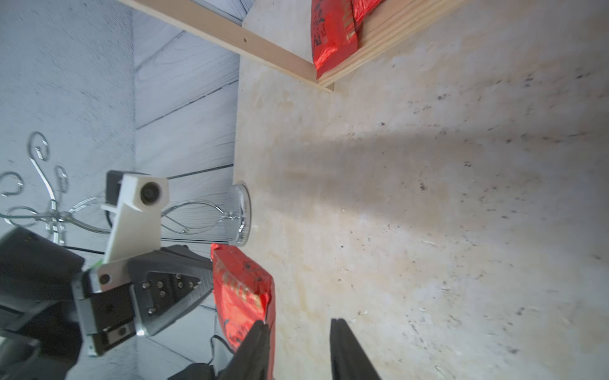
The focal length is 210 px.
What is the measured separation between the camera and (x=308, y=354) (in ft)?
0.981

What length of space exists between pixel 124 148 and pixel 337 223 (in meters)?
0.564

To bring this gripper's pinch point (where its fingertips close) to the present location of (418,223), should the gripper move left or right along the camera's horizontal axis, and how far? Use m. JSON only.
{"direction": "right", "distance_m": 0.099}

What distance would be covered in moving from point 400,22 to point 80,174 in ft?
2.165

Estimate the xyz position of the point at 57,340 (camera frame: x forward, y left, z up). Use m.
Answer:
(0.196, 0.225, -0.119)

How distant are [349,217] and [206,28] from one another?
8.35 inches

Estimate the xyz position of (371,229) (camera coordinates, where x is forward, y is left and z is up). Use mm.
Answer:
(218, -73, -26)

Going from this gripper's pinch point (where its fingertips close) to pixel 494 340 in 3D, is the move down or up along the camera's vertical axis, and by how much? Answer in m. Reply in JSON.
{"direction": "down", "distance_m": 0.034}

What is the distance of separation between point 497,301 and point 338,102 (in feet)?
0.743

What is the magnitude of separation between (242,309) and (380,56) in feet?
0.796

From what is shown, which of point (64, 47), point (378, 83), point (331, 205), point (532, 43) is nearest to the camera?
point (532, 43)

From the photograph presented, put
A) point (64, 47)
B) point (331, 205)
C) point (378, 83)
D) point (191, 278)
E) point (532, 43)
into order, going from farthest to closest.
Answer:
point (64, 47)
point (331, 205)
point (378, 83)
point (191, 278)
point (532, 43)

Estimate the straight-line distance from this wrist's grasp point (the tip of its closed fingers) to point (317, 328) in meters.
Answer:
0.220

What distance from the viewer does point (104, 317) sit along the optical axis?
16.2 centimetres

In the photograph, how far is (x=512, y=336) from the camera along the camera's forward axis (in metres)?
0.132

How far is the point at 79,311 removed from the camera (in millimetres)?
163

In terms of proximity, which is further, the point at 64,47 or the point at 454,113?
the point at 64,47

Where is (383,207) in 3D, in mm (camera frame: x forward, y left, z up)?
(207, -81, -5)

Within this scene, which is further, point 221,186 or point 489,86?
point 221,186

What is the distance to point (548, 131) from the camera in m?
0.121

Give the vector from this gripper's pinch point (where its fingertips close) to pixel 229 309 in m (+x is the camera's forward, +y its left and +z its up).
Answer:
(0.042, 0.046, -0.014)

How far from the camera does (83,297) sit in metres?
0.163

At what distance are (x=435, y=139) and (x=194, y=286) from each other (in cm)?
23.3

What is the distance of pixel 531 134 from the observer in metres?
0.127

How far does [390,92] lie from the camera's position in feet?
0.666

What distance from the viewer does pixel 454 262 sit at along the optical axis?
0.159 meters

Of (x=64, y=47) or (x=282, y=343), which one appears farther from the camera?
(x=64, y=47)
